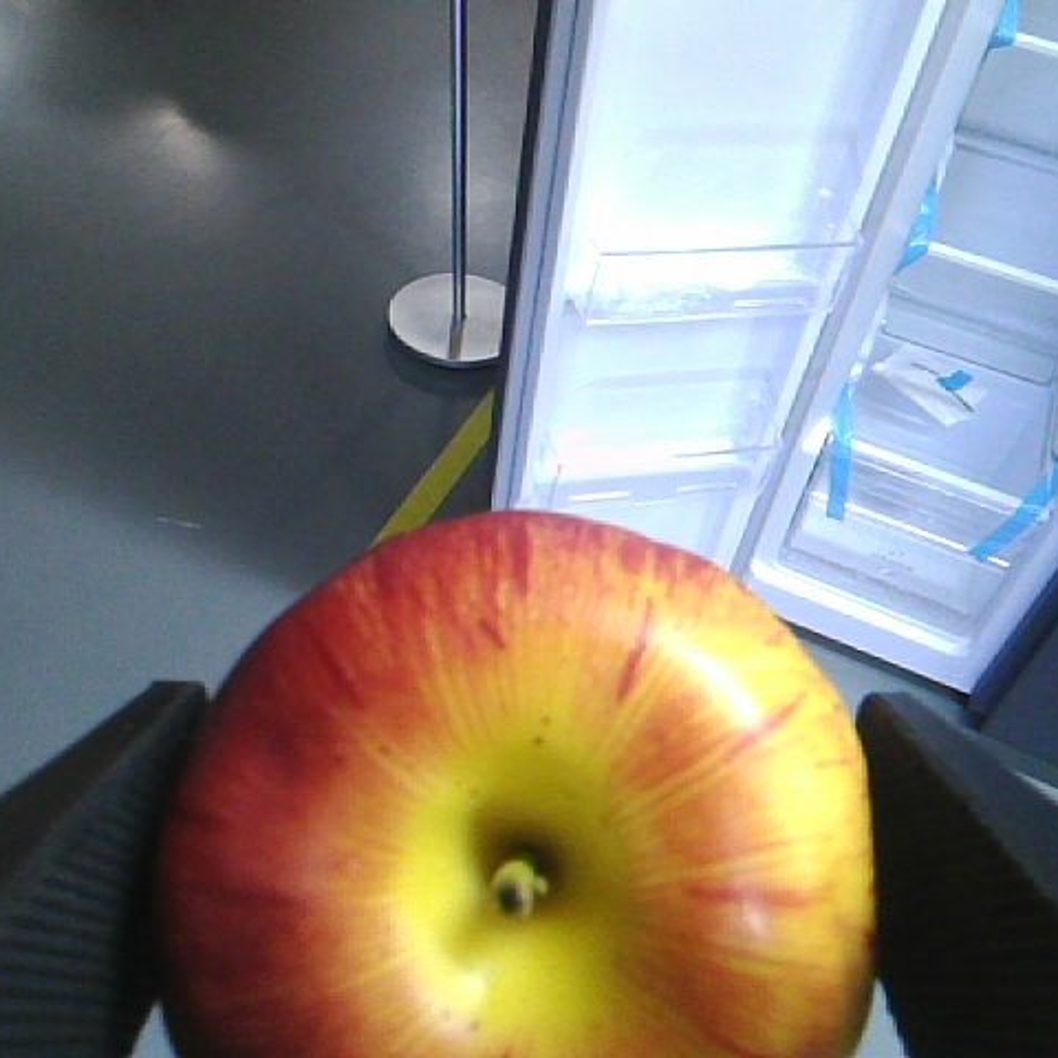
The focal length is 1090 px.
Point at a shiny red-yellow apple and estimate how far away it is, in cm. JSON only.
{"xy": [521, 772], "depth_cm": 9.7}
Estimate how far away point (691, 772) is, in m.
0.10
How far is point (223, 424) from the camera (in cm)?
186.8
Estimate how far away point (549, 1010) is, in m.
0.09
